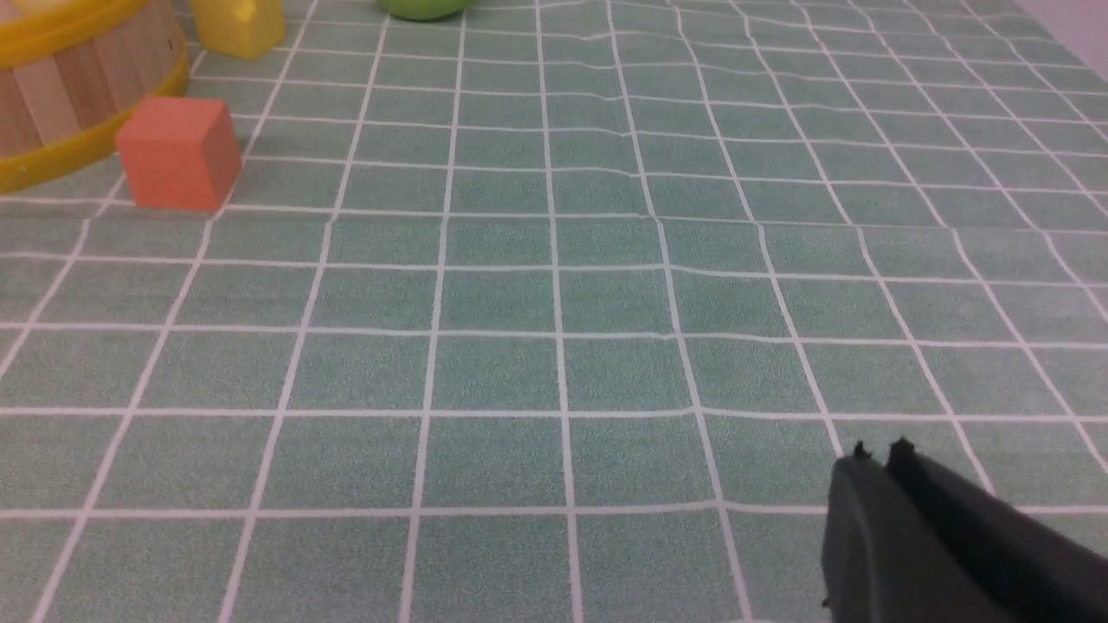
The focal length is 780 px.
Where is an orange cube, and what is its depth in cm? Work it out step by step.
Position in the image: (178, 151)
Edge pixels: (179, 97), (179, 209)
Span in pixels = 209 − 97 = 112 px
Actual span ≈ 4.8 cm
Distance from the camera = focal length × actual span ÷ span in pixels = 780 × 4.8 ÷ 112 = 33.4 cm
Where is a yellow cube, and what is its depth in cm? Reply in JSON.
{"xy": [235, 26], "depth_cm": 43.7}
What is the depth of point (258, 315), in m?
0.300
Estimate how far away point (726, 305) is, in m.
0.325
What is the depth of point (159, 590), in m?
0.219
